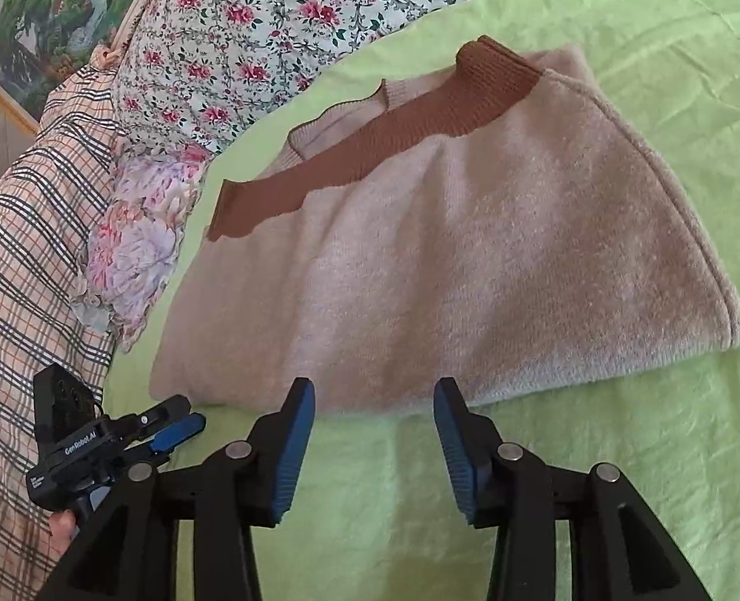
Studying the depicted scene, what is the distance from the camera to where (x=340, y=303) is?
203 millimetres

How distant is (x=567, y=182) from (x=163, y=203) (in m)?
0.697

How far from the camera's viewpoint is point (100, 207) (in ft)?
1.920

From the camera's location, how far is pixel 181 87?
458 mm

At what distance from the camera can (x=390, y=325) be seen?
0.179 m

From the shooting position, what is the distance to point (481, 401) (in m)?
0.132

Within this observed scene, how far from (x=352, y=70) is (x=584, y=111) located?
330 millimetres

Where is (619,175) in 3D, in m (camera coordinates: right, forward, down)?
(0.114, 0.118, -0.057)

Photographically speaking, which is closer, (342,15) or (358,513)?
(358,513)

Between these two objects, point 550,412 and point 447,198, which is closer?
point 550,412

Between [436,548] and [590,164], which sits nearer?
[436,548]

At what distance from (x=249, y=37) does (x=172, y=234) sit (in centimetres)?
41.0

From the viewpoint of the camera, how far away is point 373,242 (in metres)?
0.211

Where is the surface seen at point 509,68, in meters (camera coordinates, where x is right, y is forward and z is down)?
(0.107, 0.203, -0.179)

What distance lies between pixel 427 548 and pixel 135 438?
21.4 centimetres

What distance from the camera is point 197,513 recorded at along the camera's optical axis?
5.5cm

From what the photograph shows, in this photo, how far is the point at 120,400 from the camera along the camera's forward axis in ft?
1.457

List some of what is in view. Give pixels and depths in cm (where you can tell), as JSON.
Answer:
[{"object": "floral quilt", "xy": [277, 5]}, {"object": "ruffled flowered pillow", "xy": [138, 244], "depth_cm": 56.5}, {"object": "plaid cloth", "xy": [5, 266]}]
